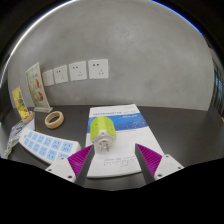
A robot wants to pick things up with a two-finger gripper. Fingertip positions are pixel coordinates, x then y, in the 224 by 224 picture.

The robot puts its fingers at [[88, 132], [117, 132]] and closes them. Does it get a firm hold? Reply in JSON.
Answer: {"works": true}

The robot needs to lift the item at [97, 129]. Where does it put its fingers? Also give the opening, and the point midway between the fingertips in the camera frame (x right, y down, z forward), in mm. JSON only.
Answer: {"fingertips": [[86, 134], [118, 130]], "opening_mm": 89, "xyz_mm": [-26, 55, 230]}

